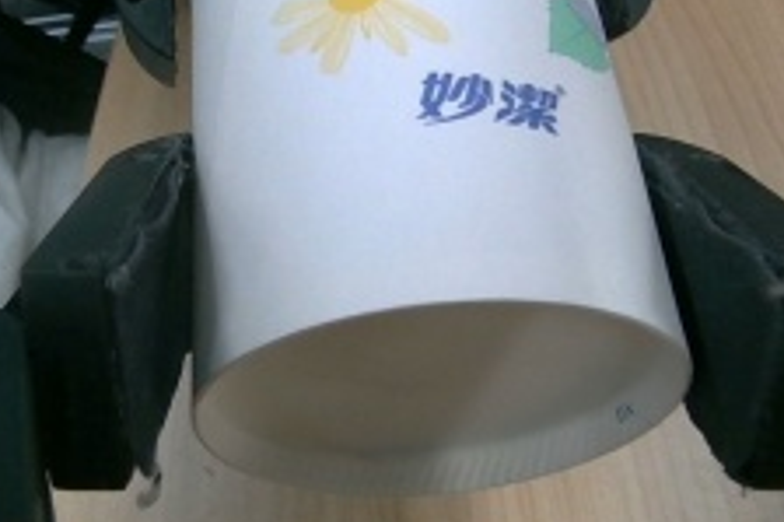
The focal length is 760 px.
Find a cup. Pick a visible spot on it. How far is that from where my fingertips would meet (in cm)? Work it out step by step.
Where the fingertips would meet: at (408, 194), depth ≈ 11.2 cm
Cup: at (421, 152), depth ≈ 7.1 cm
Forward = object depth − fingertip depth = 7.1 − 11.2 = -4.1 cm
Right of the fingertips ≈ -0.2 cm
Down from the fingertips ≈ -0.6 cm
Distance = √(forward² + right² + down²) = √((-4.1)² + (-0.2)² + (-0.6)²) = 4.1 cm
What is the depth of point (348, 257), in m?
0.068
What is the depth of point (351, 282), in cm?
6.7
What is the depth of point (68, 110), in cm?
34.4
